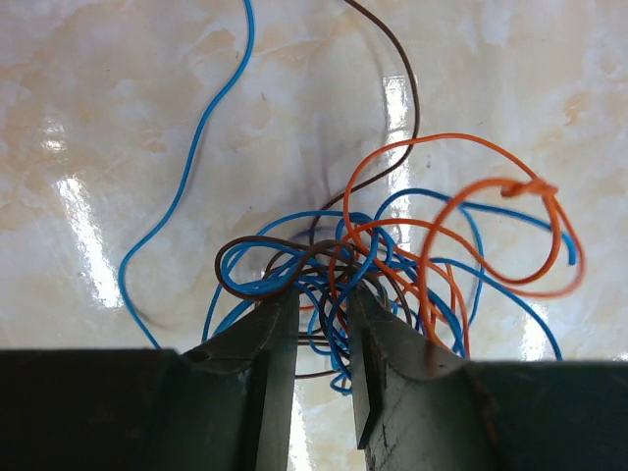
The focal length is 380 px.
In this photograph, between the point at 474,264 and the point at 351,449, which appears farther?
the point at 351,449

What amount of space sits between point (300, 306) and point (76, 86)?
0.124 m

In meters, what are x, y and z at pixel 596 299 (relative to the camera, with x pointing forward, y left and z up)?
(0.215, -0.157, -0.036)

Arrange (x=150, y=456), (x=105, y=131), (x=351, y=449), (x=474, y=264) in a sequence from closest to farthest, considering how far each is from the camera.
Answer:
(x=150, y=456) → (x=105, y=131) → (x=474, y=264) → (x=351, y=449)

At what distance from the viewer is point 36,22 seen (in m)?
0.128

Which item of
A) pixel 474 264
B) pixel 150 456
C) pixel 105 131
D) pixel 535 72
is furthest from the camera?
pixel 474 264

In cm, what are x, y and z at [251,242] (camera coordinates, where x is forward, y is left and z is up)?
(16.6, 2.9, -0.3)

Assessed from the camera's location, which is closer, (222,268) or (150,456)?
(150,456)

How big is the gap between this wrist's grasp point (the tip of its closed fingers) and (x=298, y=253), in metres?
0.019

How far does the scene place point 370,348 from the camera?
8.3cm

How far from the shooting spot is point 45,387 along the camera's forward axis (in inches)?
1.28

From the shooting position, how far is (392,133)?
0.534 ft

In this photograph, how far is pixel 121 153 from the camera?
5.74 inches

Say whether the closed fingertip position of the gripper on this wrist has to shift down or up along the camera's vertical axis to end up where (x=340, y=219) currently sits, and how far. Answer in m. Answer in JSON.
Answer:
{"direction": "up", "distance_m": 0.027}

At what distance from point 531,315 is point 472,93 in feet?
0.414

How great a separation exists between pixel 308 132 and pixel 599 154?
14.4 cm

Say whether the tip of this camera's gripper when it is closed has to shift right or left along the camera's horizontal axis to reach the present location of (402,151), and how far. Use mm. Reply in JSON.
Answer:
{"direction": "right", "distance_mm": 35}

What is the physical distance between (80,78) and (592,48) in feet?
0.685

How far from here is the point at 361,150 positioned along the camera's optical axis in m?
0.163

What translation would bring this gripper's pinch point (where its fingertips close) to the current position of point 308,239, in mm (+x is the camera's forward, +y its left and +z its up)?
(22, 6, 17)

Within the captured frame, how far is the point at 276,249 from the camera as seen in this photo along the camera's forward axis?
170 mm

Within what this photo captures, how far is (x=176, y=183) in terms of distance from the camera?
0.153m

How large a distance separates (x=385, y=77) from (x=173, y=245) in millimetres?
112

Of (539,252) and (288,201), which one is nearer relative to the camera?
(288,201)

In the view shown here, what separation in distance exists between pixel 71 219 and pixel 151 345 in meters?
0.065

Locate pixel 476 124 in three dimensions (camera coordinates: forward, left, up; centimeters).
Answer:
(16.8, -6.9, 4.9)

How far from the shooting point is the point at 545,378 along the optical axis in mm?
32
